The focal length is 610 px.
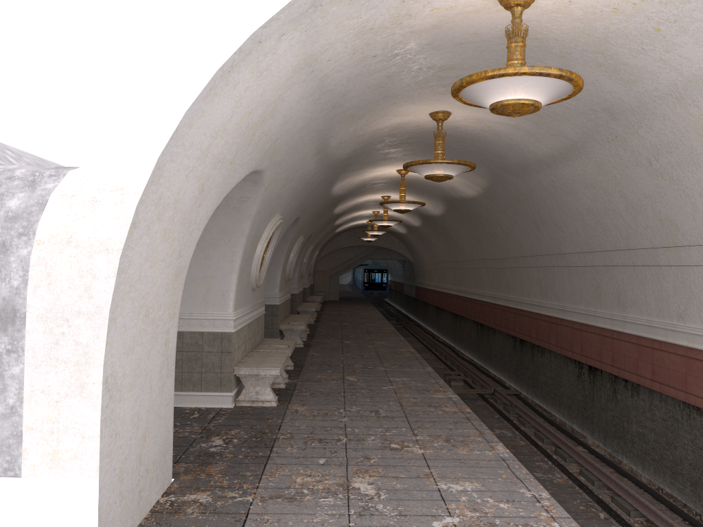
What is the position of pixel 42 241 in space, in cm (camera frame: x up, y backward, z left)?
(19, -529, 268)

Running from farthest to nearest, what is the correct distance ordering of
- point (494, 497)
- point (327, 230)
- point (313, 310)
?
point (327, 230)
point (313, 310)
point (494, 497)

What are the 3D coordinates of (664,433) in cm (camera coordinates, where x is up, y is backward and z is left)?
(-224, -801, -412)

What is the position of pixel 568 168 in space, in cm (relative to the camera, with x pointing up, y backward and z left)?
(136, -871, -311)

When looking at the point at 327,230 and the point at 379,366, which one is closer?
the point at 379,366

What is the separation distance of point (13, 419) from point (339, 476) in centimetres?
282

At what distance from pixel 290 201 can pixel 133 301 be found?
19.7 feet

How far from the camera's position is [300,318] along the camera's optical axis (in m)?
16.0

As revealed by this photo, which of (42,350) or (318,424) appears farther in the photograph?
(318,424)

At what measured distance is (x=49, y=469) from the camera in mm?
5158

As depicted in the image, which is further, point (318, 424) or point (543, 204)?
point (543, 204)

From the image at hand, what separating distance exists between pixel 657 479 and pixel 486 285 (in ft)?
30.9

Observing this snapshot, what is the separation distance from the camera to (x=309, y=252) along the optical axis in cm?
2114

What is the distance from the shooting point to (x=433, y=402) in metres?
8.42

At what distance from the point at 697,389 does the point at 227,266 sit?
19.3 ft

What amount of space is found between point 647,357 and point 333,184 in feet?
21.8

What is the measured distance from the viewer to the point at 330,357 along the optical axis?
40.7 ft

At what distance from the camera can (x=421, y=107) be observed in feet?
26.5

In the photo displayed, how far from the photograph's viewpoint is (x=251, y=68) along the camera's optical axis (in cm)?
400

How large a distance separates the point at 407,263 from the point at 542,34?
3219 cm

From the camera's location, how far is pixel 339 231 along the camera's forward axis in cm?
2945

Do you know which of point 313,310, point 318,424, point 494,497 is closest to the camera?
point 494,497

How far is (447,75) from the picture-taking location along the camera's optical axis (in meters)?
6.78
